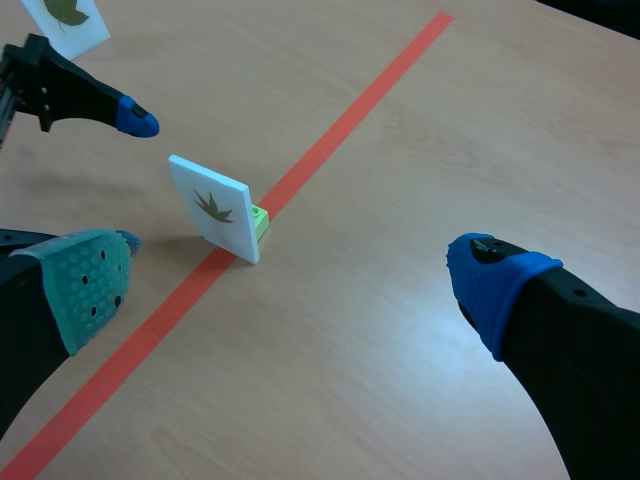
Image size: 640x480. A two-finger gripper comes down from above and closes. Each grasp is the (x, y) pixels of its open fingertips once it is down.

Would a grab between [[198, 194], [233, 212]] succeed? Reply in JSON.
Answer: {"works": false, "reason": "too_narrow"}

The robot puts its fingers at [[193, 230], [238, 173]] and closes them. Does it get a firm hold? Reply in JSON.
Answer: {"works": true}

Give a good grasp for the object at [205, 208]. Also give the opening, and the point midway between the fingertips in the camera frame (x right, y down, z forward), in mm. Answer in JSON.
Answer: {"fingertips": [[172, 183], [260, 223]], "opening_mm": 72, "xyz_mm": [-76, -24, 268]}

